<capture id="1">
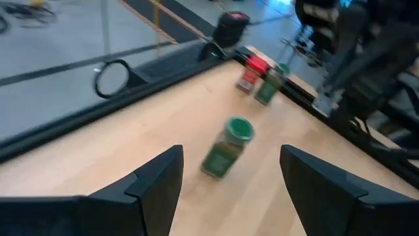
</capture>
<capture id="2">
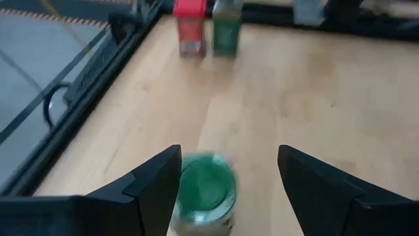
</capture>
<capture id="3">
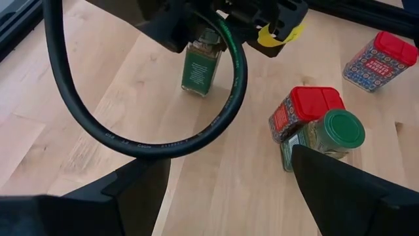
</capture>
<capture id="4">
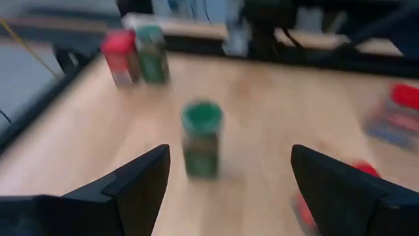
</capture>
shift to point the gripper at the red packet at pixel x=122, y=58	left by 0.166 m, then up by 0.031 m
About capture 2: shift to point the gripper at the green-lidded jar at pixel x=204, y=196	left by 0.014 m, then down by 0.026 m
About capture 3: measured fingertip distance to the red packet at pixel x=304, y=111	0.170 m
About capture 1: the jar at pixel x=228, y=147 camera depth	0.297 m
